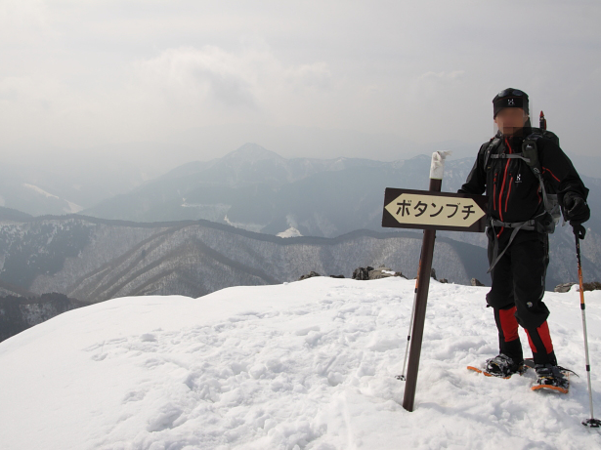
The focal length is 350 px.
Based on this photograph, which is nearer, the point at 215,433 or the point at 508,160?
the point at 215,433

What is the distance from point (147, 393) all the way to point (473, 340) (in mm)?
5204

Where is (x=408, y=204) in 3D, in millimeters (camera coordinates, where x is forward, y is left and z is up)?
(3795, -1164, 217)

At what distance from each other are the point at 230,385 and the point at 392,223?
9.68 feet

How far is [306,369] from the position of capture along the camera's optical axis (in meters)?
5.04

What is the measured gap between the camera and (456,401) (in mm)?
4263

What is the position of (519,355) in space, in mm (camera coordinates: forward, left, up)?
(5033, -3098, -1858)

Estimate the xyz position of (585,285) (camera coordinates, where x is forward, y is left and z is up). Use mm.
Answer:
(14242, -11384, -2429)

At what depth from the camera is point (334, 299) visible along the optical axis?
8697 mm

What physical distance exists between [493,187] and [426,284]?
5.92 ft

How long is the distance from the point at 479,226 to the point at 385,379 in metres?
2.38

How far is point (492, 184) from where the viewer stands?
4.80 metres

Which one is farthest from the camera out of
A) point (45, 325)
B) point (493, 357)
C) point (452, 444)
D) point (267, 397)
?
point (45, 325)

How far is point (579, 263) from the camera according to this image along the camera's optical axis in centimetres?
465

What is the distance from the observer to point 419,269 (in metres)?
4.04

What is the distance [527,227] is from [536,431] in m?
2.32

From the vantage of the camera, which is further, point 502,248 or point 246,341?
point 246,341

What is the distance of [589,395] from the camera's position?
4.04 meters

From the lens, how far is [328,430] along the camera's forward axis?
148 inches

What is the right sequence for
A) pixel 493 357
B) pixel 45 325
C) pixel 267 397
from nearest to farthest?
pixel 267 397
pixel 493 357
pixel 45 325

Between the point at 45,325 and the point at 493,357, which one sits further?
the point at 45,325

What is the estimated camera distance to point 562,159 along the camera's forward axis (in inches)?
170

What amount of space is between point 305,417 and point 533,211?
3.78m
